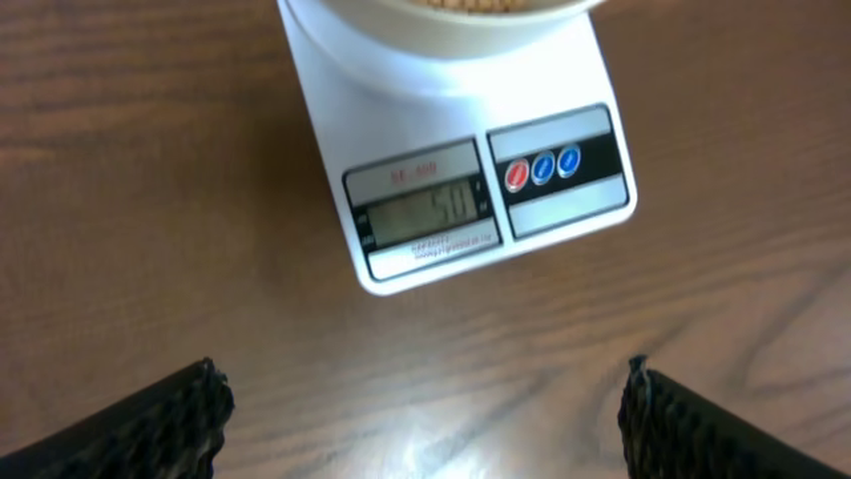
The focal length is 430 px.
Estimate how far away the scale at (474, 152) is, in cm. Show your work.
Physical size ≈ 14.9 cm
Edges: (321, 151), (605, 69)
Size in the image = √((605 − 321)² + (151 − 69)²) = 296 px
Distance = focal length × physical size ÷ size in the image = 430 × 14.9 ÷ 296 = 21.6 cm
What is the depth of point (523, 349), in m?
0.226
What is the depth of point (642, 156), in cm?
24.3
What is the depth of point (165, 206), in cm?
21.0
